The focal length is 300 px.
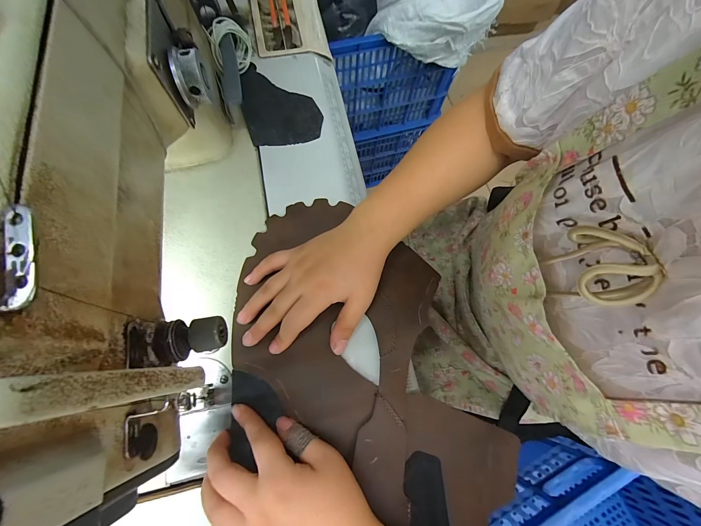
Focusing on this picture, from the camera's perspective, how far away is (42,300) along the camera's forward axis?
10.1cm

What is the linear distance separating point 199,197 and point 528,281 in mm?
346

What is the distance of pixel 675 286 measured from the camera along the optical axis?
0.528ft

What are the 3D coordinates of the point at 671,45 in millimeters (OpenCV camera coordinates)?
(171, -115, 158)

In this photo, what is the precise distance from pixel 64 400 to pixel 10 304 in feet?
0.115

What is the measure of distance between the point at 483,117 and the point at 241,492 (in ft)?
1.268

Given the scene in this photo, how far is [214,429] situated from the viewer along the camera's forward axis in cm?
27.4

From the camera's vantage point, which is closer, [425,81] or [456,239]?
[456,239]

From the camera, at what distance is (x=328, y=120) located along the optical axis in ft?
1.273

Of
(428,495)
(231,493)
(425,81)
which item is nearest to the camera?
(231,493)

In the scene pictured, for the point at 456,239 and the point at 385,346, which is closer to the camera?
the point at 385,346

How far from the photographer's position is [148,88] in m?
0.196

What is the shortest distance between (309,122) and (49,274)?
328 millimetres

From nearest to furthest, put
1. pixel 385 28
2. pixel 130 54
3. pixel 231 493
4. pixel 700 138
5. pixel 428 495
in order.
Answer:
pixel 700 138 < pixel 130 54 < pixel 231 493 < pixel 428 495 < pixel 385 28

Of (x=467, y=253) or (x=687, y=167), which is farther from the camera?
(x=467, y=253)

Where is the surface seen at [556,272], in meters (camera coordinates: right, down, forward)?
(0.159, 0.007, 0.230)

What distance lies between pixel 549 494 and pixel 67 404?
59.9cm

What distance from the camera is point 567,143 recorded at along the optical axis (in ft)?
0.706

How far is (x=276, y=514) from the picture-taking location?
21.0cm

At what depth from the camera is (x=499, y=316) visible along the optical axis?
296 mm

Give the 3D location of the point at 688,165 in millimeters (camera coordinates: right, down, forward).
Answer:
(176, -51, 155)

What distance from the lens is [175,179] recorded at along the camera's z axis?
35.4cm

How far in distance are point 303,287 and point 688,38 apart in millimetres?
284
